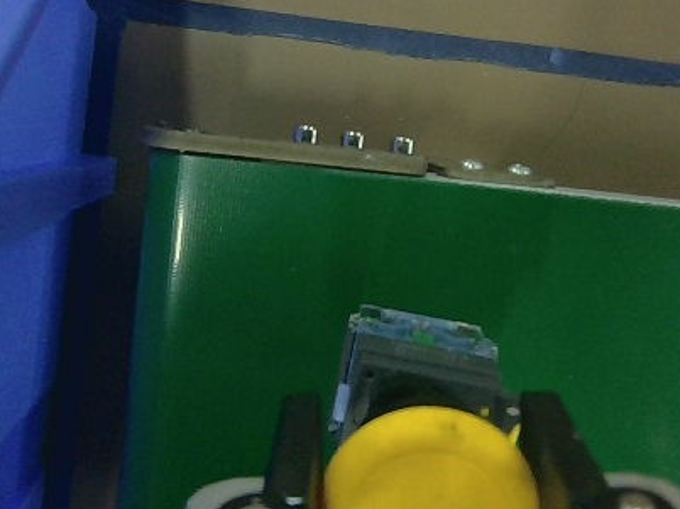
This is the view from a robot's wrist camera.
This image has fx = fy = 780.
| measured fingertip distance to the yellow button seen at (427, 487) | 2 cm |
